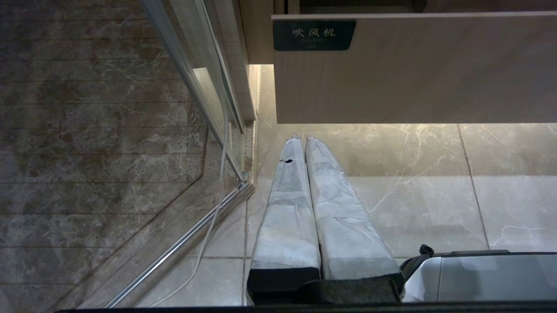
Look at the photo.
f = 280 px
- Where in the image can you see any floor tiles?
- (426,204)
- What's the depth of pixel (55,195) in this frame?
- 70.1 centimeters from the camera.
- Which one is farther, camera-wise: pixel (476,138) or pixel (167,27)?
- Pixel (476,138) is further away.
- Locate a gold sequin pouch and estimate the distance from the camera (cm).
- I can't see the gold sequin pouch here.
